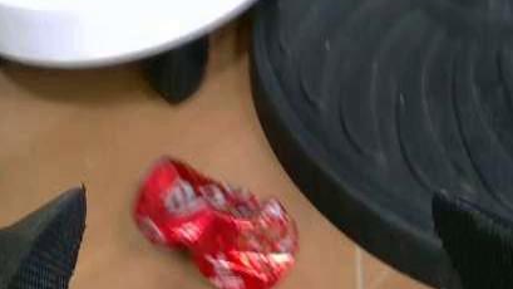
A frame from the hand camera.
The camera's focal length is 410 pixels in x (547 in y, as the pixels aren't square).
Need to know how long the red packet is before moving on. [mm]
Around 117 millimetres
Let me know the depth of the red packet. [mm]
Around 273 millimetres
